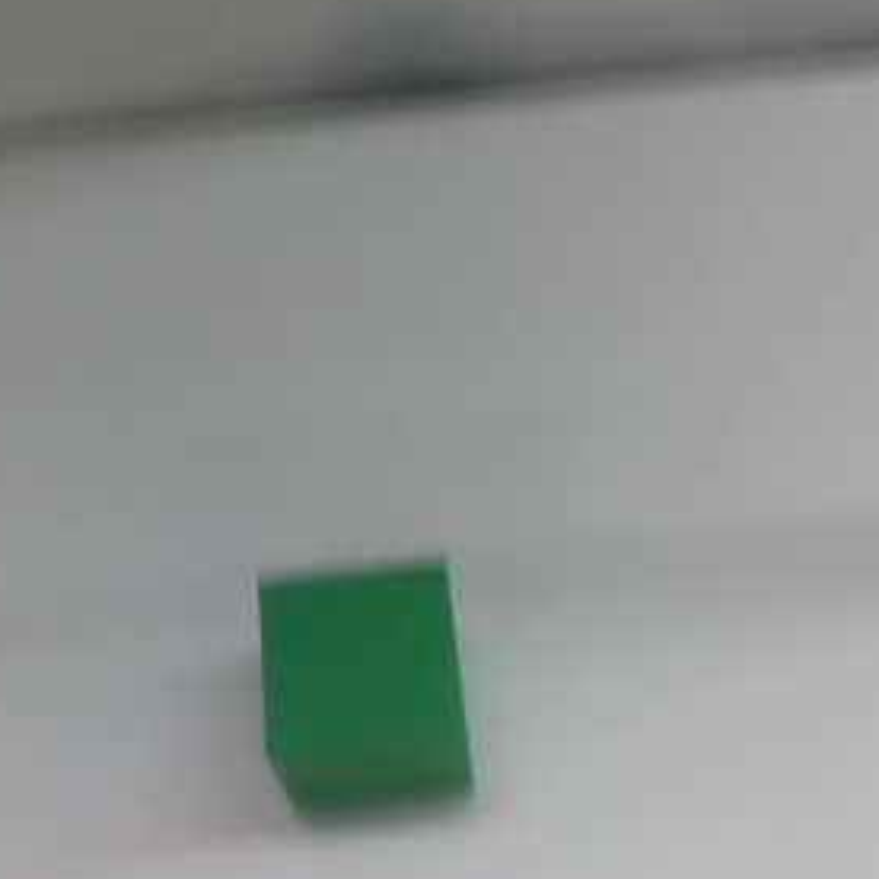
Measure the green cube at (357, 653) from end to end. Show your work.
Actual size ~ 6.5 cm
Opposite edges: (350, 570), (372, 801)
Size in the image = sqrt((372 - 350)**2 + (801 - 570)**2) = 232 px
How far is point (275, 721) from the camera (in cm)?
36.6
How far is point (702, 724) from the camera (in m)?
0.40
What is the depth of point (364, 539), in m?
0.45
